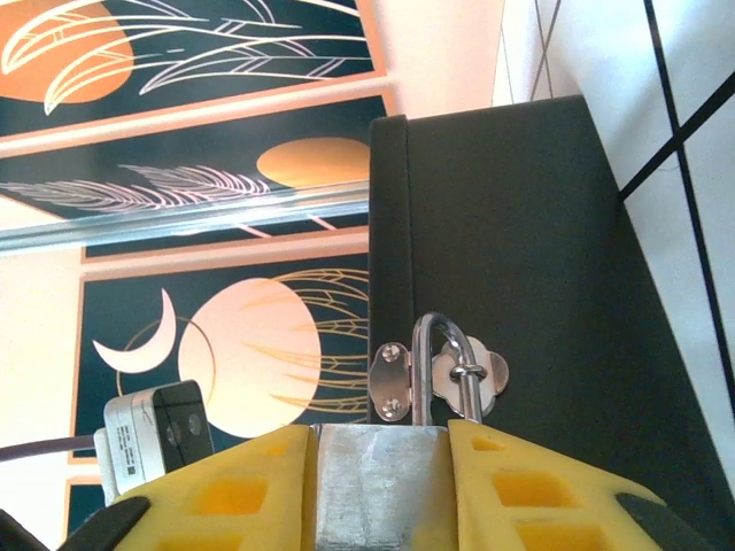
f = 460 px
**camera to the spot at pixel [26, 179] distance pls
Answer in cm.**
The spot at pixel [26, 179] sits about 64.9 centimetres away.

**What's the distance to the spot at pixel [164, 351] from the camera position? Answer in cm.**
It's roughly 77.3 centimetres from the lens.

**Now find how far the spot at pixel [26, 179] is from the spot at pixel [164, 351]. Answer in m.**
Around 0.329 metres, point to point.

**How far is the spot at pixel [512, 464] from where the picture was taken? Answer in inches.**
Looks like 2.8 inches.

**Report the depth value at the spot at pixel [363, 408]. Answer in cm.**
Depth: 68.8 centimetres.

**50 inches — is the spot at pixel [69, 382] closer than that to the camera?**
Yes.

